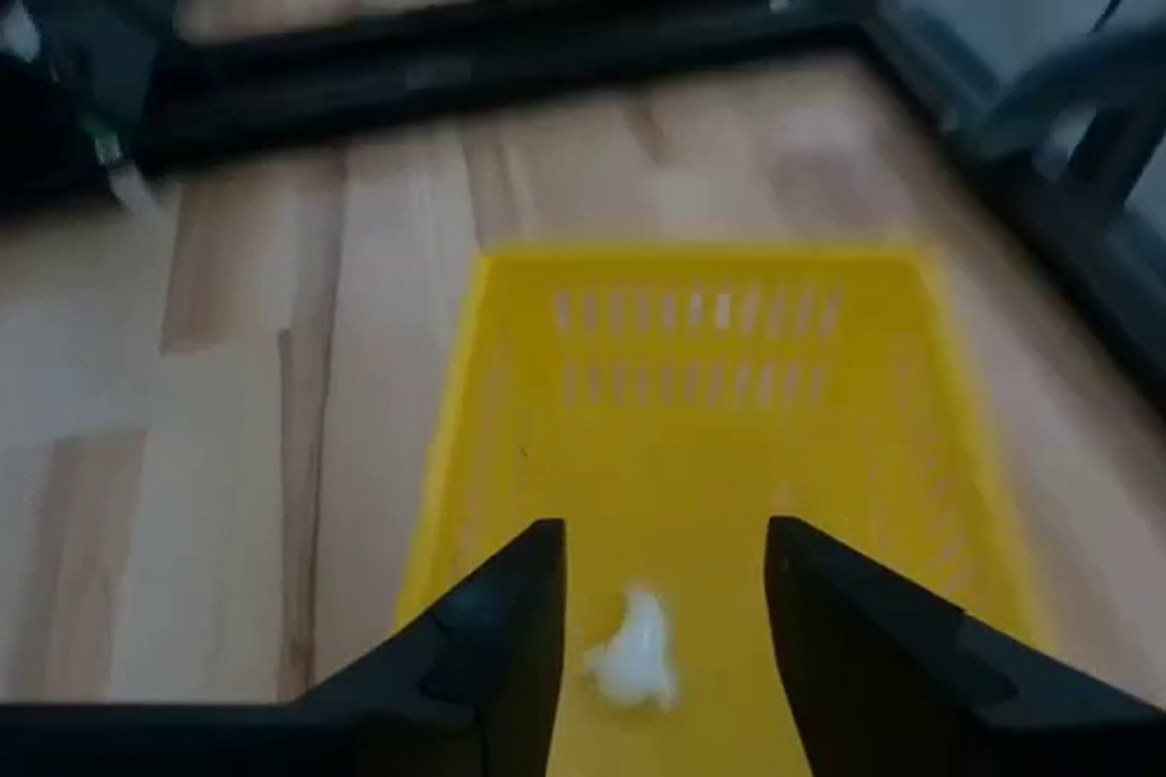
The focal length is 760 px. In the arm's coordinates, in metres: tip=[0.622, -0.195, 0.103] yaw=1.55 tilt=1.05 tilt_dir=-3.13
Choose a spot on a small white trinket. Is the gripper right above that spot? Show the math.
Small white trinket: pixel (637, 654)
Going straight down, the gripper lands at: (656, 734)
Offset right in the picture: about -0.003 m
Offset up in the picture: about 0.018 m
Picture right, in the arm's axes = (cos(yaw), sin(yaw)) = (cos(1.55), sin(1.55)) = (0.021, 1.000)
Picture up, in the arm's axes = (-sin(yaw), cos(yaw)) = (-1.000, 0.021)
Move = offset right * picture right + offset up * picture up = -0.003 * (0.021, 1.000) + 0.018 * (-1.000, 0.021) = (-0.018, -0.003) m
Target = tip + move = (0.622, -0.195) + (-0.018, -0.003) = (0.604, -0.198) m
Distance to move = sqrt((-0.018)^2 + (-0.003)^2) = 0.018 m
Lined up (within 0.02 m)? 0.018 < 0.02, so yes
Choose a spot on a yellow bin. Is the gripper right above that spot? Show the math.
Yellow bin: pixel (712, 395)
Going straight down, the gripper lands at: (656, 734)
Offset right in the picture: about 0.020 m
Offset up in the picture: about 0.088 m
Picture right, in the arm's axes = (cos(yaw), sin(yaw)) = (cos(1.55), sin(1.55)) = (0.021, 1.000)
Picture up, in the arm's axes = (-sin(yaw), cos(yaw)) = (-1.000, 0.021)
Move = offset right * picture right + offset up * picture up = 0.020 * (0.021, 1.000) + 0.088 * (-1.000, 0.021) = (-0.088, 0.022) m
Target = tip + move = (0.622, -0.195) + (-0.088, 0.022) = (0.534, -0.173) m
Distance to move = sqrt((-0.088)^2 + 0.022^2) = 0.091 m
Lined up (within 0.02 m)? 0.091 >= 0.02, so no
